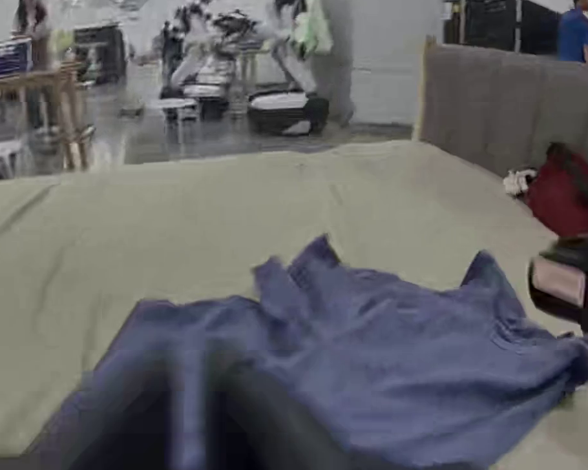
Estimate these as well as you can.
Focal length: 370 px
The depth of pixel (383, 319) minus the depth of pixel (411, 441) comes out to 0.14 m.
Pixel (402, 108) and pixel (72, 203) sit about 3.28 m from each other.
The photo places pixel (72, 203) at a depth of 0.72 m.
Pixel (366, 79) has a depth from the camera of 3.16 m.
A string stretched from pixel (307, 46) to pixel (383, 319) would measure 3.34 m.
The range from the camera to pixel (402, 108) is 3.37 m.
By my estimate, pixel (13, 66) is 1.40 m from the camera.
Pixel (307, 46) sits 3.22 m from the camera.
